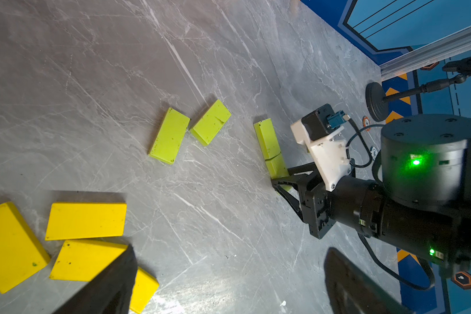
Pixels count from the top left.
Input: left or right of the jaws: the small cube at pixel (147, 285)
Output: It's left for the small cube at pixel (147, 285).
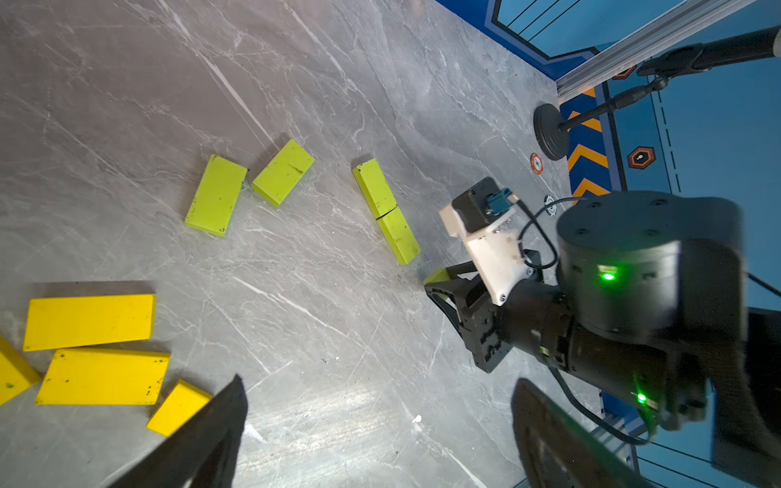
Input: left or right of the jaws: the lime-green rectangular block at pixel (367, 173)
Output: It's left for the lime-green rectangular block at pixel (367, 173).
